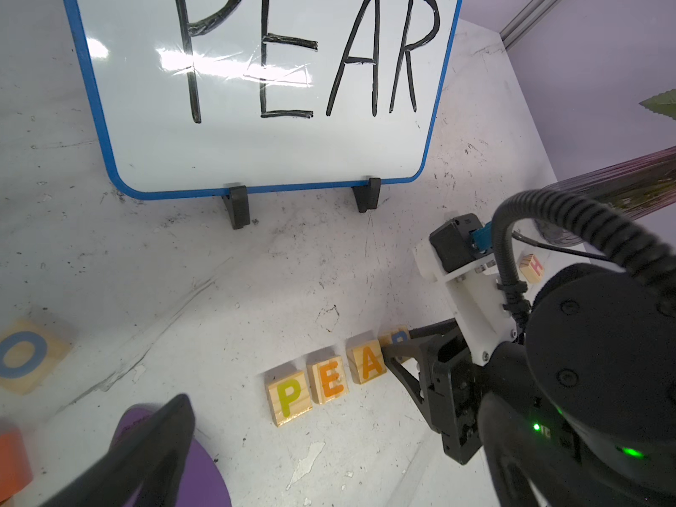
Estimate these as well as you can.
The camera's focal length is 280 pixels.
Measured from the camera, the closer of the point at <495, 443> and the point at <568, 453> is the point at <495, 443>.
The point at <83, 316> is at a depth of 19 cm.
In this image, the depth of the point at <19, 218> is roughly 19 cm.
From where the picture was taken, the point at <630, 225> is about 7 cm away.
